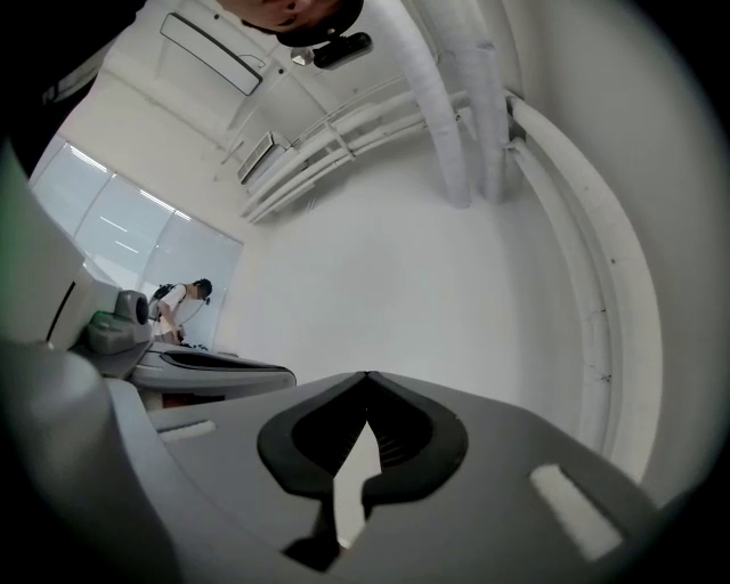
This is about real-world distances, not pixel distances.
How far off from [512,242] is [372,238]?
894 mm

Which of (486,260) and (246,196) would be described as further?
(246,196)

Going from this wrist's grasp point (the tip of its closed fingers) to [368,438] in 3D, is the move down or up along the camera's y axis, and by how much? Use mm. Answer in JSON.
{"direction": "down", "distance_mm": 621}

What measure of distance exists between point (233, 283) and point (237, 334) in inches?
29.16

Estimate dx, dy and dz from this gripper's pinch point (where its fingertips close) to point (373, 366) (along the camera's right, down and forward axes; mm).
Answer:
(36, 382, 795)

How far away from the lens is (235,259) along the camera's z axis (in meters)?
2.187

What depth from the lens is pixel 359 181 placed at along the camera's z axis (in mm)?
1627

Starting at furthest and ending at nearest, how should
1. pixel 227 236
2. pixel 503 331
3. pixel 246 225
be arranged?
pixel 246 225 → pixel 227 236 → pixel 503 331

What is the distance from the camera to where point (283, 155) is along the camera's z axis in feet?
4.794

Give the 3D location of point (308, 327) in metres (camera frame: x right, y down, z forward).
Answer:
(-0.466, 0.309, 1.279)

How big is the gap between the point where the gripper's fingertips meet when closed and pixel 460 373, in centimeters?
77.6

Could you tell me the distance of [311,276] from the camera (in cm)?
147.5

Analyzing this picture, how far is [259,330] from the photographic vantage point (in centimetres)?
169.5

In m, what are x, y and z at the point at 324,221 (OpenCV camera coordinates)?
(-0.457, -0.695, 1.698)

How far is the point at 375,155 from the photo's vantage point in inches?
66.83

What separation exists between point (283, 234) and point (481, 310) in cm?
241.2

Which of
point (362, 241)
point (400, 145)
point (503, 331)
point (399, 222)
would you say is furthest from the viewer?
point (400, 145)

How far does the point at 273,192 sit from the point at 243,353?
2092mm

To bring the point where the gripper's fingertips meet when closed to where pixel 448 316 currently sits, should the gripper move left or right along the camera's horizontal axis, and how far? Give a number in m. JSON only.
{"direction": "right", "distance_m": 0.400}

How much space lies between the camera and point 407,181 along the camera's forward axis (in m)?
1.258

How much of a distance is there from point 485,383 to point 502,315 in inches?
12.29

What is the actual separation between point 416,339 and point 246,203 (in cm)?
278.1

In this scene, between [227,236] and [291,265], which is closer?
[291,265]

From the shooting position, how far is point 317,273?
145.0 cm

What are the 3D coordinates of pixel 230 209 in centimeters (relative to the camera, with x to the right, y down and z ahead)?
(-209.8, -120.8, 207.5)

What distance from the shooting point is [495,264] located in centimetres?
74.1
